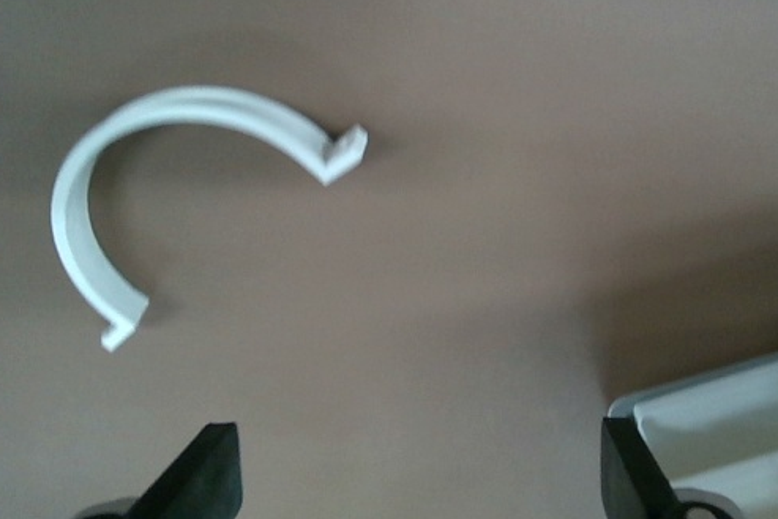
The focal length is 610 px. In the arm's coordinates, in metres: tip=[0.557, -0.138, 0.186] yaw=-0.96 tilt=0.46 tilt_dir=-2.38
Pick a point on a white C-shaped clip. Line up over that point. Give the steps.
White C-shaped clip: at (86, 164)
Spot straight below the gripper: (414, 134)
Offset right in the picture ≈ -0.165 m
Offset up in the picture ≈ 0.001 m
Picture right, in the arm's axes = (cos(yaw), sin(yaw)) = (cos(-0.96), sin(-0.96)) = (0.574, -0.819)
Picture up, in the arm's axes = (-sin(yaw), cos(yaw)) = (0.819, 0.574)
Move = offset right · picture right + offset up · picture up = -0.165 · (0.574, -0.819) + 0.001 · (0.819, 0.574) = (-0.094, 0.136) m
New position = tip + move = (0.557, -0.138) + (-0.094, 0.136) = (0.463, -0.002) m
Distance to move = √((-0.094)² + 0.136²) = 0.165 m
Lined up before the move (within 0.02 m)? 0.165 ≥ 0.02, so no
